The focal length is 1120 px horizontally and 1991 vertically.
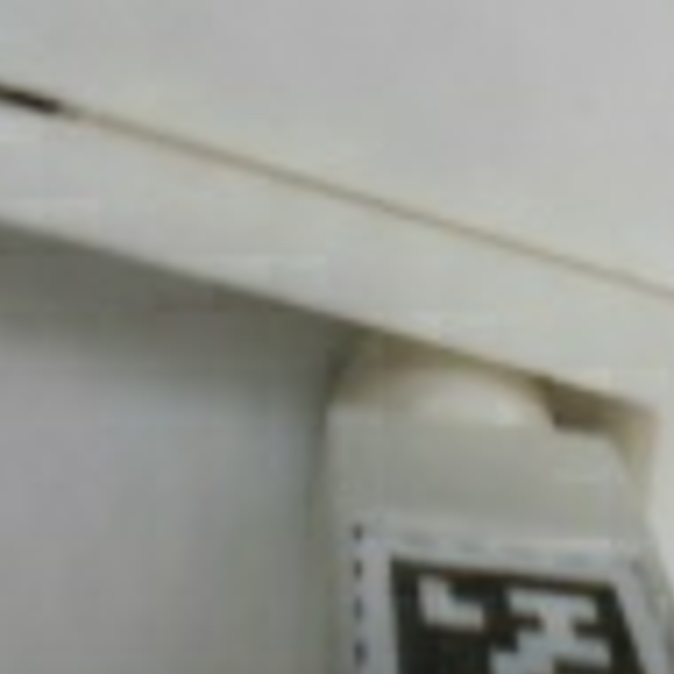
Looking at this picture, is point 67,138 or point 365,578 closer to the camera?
point 365,578

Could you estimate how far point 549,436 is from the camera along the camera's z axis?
0.116m

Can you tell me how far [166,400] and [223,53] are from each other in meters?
0.039

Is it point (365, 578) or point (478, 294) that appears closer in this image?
point (365, 578)

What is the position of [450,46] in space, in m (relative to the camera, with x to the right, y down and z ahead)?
(0.011, -0.016, 0.111)

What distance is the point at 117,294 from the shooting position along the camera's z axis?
0.464 ft

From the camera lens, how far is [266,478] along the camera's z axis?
5.70 inches

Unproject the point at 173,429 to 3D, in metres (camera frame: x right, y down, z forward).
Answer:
(-0.020, 0.007, 0.144)

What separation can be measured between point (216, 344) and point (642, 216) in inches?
2.18

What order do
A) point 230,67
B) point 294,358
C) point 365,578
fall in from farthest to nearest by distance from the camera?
point 294,358 → point 230,67 → point 365,578

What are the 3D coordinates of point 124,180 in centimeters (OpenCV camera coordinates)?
(-2.1, -0.9, 11.3)

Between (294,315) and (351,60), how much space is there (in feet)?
0.112

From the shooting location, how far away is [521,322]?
11.5 cm

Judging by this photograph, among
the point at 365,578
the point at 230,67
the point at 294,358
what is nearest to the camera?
the point at 365,578

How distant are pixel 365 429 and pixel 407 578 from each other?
0.022m

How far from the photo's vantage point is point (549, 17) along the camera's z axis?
11.0cm

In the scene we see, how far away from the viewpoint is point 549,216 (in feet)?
0.372

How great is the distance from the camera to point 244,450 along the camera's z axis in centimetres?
14.4

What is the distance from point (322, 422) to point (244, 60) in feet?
0.129

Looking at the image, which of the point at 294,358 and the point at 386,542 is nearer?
the point at 386,542

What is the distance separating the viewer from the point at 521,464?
110mm

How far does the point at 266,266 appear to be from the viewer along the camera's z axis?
0.114m

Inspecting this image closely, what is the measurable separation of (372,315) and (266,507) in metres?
0.036
